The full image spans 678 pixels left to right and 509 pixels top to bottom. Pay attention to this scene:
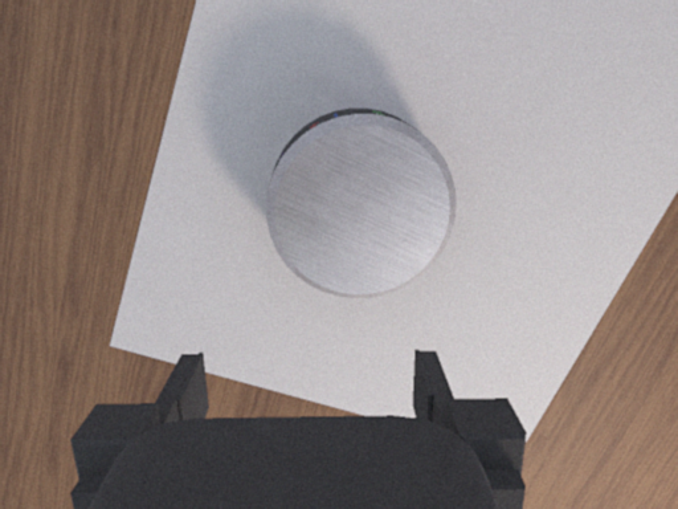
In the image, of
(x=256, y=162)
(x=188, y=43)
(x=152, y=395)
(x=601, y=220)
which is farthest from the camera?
(x=152, y=395)

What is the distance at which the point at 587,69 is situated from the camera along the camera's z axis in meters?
0.245

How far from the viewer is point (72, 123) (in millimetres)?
241

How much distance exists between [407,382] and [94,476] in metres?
0.210

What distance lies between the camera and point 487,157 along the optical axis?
0.257 metres

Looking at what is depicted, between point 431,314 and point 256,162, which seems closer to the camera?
point 256,162

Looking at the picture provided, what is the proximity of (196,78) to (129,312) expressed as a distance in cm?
12.7

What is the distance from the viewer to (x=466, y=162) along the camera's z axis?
0.258m

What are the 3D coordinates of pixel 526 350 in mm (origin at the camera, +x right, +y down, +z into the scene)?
(108, 55, 299)

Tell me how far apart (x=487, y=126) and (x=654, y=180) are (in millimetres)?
94

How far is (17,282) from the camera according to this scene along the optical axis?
26.8 cm

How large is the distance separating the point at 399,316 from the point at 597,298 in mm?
111

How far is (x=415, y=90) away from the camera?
0.244 m

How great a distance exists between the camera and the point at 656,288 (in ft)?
0.949

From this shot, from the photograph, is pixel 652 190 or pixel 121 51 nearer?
pixel 121 51

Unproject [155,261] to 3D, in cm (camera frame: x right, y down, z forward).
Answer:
(-9.4, 0.4, 26.7)

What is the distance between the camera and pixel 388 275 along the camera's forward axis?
23.9 centimetres
